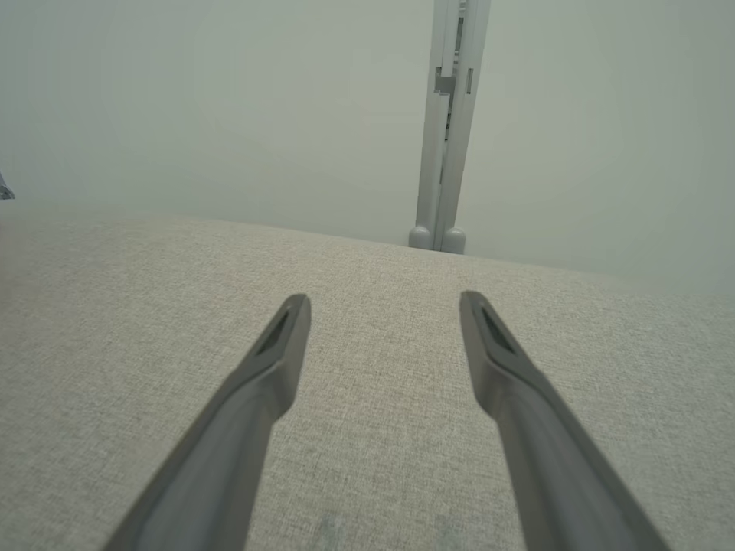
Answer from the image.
**Question:** Which of the two, the spot at pixel (186, 193) or the spot at pixel (711, 323), is further from the camera?
**Answer:** the spot at pixel (186, 193)

**Question:** How far is the spot at pixel (204, 282) from where the picture was taken?
**Answer:** about 29.6cm

**Question:** The spot at pixel (187, 381) vs the spot at pixel (119, 474), which is nearer the lens?
**Answer:** the spot at pixel (119, 474)

**Question:** Do you think the spot at pixel (461, 485) or the spot at pixel (27, 341) is closer to the camera?
**Answer:** the spot at pixel (461, 485)

**Question:** Find the distance between the spot at pixel (187, 381) and the spot at pixel (27, 341).
**Answer:** about 12.1cm

**Question:** Report the point-to-point distance between the spot at pixel (119, 474) and the spot at pixel (711, 323).
**Answer:** about 40.0cm

